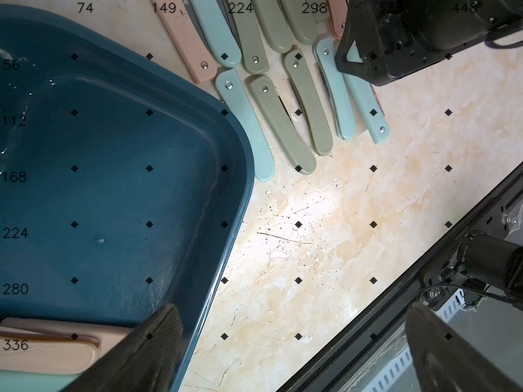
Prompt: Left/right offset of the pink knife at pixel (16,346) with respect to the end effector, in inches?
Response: left by 6.9 inches

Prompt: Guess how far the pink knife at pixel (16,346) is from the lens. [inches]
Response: 6.1 inches

